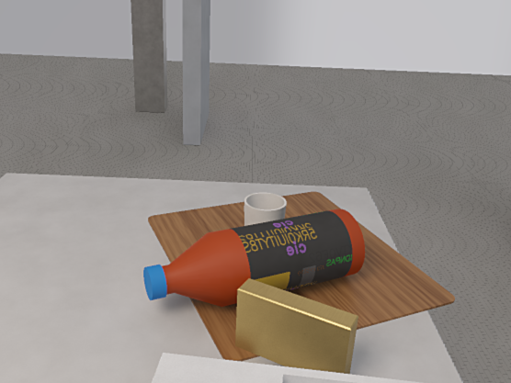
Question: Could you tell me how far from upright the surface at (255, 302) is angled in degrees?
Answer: 0

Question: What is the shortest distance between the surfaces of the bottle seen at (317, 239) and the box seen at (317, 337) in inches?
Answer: 0.8

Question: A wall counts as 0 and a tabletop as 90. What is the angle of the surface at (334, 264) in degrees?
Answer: 1

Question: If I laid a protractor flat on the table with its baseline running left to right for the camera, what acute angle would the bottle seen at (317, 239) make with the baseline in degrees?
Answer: 26

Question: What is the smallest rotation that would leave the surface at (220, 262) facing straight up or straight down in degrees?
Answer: 52

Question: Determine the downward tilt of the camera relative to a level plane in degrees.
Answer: 24

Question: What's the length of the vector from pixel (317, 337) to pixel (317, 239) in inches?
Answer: 4.7

